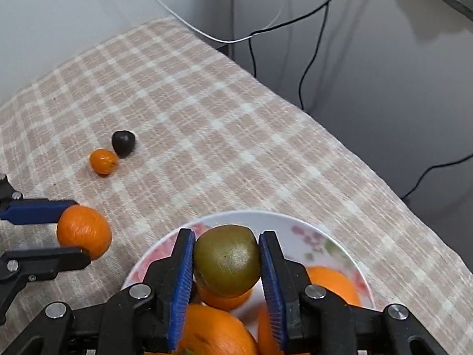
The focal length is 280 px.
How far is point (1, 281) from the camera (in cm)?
10.2
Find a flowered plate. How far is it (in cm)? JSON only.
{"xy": [330, 244], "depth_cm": 18.3}
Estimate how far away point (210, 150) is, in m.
0.27
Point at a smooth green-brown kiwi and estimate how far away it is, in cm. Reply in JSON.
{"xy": [226, 260], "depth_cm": 10.5}
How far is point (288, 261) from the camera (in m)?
0.10
